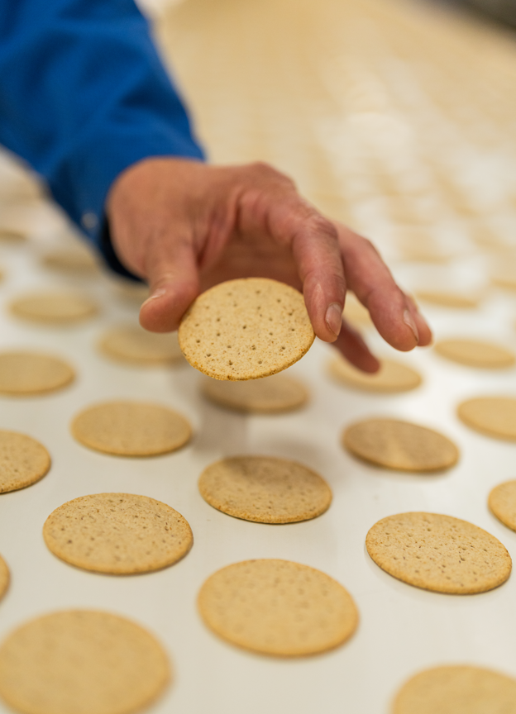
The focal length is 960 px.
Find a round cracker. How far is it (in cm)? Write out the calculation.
Location: (278, 607)
Edges: (198, 596), (357, 619)
Apparent span = sqrt((357 - 198)^2 + (619 - 596)^2) = 161 px
Real span ≈ 6.2 cm
Distance = focal length * real span / apparent span = 960 * 6.2 / 161 = 37.0 cm
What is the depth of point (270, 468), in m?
0.454
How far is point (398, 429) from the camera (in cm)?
50.3
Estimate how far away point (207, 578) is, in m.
0.385
